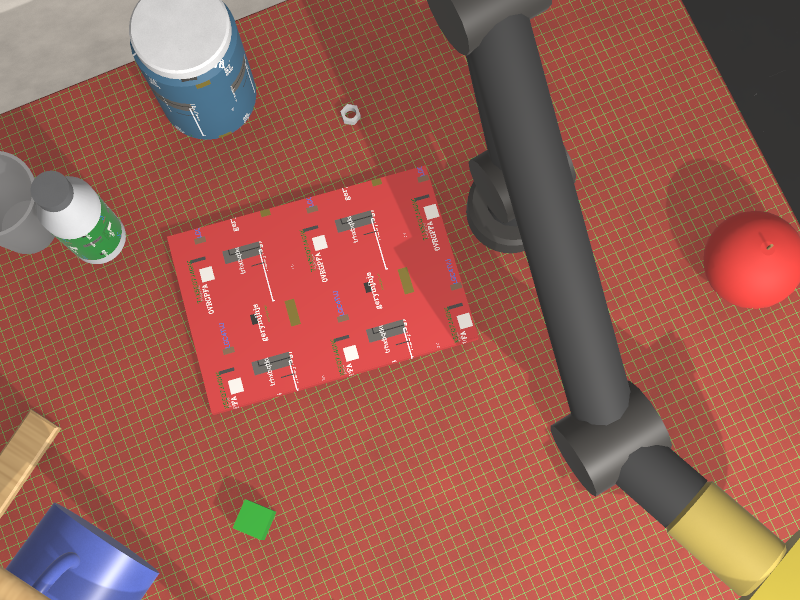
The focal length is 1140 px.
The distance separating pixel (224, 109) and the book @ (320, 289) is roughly 0.18 m.
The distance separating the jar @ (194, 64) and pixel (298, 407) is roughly 0.30 m.
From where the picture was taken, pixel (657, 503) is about 0.79 m away.
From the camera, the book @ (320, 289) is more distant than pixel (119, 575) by 0.23 m.
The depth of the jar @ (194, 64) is 0.90 m.
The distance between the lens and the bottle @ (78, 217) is 0.91 m.
